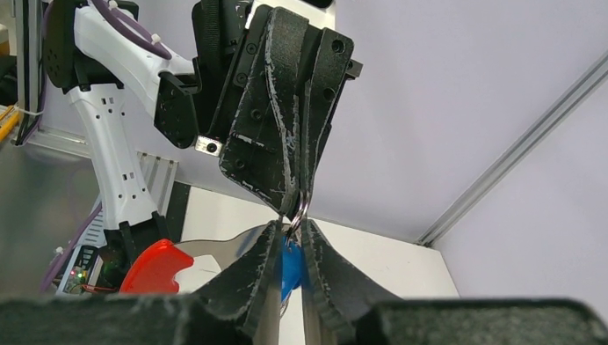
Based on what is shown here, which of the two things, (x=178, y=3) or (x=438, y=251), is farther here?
(x=438, y=251)

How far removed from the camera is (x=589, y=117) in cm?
78.0

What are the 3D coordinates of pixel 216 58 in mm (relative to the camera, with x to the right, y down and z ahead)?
(-70, -91, 303)

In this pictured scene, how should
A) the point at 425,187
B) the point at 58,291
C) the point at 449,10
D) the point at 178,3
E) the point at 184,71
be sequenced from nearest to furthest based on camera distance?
the point at 184,71
the point at 58,291
the point at 178,3
the point at 449,10
the point at 425,187

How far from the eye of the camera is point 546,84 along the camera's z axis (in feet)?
2.647

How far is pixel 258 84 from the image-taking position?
8.83 inches

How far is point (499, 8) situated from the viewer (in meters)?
0.690

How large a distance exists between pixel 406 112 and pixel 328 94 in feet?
2.017

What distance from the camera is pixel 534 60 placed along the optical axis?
76.7cm

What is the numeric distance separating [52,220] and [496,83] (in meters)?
0.878

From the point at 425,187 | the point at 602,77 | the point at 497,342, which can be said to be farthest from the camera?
the point at 425,187

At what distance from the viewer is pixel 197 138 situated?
1.087 ft

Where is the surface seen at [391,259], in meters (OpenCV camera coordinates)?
(0.216, 0.215, 0.939)

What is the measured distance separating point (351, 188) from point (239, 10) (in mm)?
687

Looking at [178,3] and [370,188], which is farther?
[370,188]

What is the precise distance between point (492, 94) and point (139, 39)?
0.705m

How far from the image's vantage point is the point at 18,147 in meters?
0.694

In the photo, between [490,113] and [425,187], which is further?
[425,187]

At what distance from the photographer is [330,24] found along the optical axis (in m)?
0.252

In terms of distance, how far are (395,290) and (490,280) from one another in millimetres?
229

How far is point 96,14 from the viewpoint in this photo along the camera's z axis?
415 mm

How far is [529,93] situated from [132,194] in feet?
2.632

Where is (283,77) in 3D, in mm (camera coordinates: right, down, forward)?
(-12, -54, 218)
